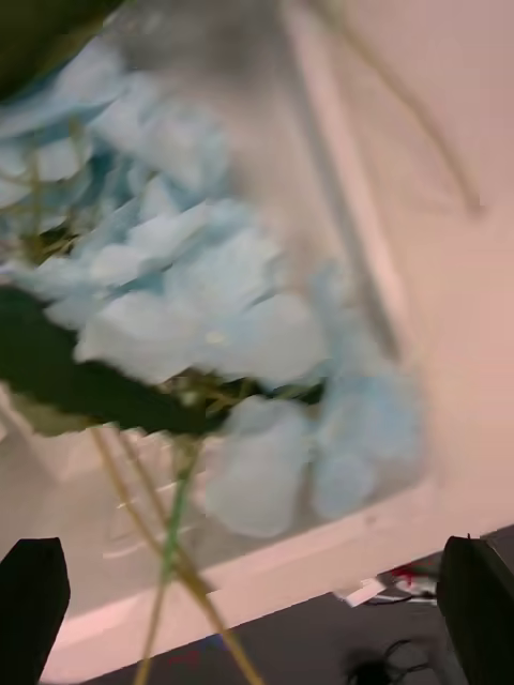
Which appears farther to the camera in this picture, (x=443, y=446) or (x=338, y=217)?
(x=443, y=446)

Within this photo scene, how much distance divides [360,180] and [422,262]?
0.272 feet

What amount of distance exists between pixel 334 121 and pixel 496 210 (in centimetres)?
12.7

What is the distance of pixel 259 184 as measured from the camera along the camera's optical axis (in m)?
0.236

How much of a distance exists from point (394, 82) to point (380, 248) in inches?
3.74

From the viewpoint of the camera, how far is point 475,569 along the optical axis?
9.1 centimetres

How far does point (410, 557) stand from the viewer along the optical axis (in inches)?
14.00

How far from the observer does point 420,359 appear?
11.40 inches

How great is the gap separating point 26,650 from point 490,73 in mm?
312

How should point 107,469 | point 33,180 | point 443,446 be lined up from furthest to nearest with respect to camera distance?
point 443,446
point 107,469
point 33,180

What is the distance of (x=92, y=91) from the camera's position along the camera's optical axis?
0.572ft

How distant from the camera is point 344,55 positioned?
224 millimetres

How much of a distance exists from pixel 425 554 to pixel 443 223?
10.91 inches

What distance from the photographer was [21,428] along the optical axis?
267 millimetres

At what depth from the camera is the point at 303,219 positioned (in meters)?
0.244

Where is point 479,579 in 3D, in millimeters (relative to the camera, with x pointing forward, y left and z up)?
(89, -48, -51)

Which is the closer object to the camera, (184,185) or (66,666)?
(184,185)

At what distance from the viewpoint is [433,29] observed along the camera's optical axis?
0.222 m

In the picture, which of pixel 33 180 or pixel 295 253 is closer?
pixel 33 180

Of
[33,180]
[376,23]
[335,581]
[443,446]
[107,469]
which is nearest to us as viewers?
[33,180]

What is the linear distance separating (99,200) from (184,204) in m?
0.041

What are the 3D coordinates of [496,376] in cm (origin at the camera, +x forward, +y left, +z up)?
(29.8, -17.3, -2.4)

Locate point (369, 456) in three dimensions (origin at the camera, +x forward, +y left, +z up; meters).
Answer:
(0.203, -0.056, -0.055)
